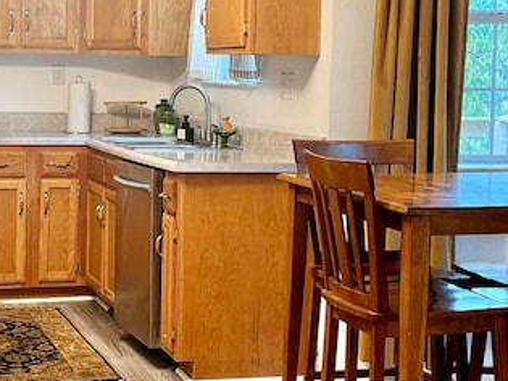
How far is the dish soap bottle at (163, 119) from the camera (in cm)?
634.8
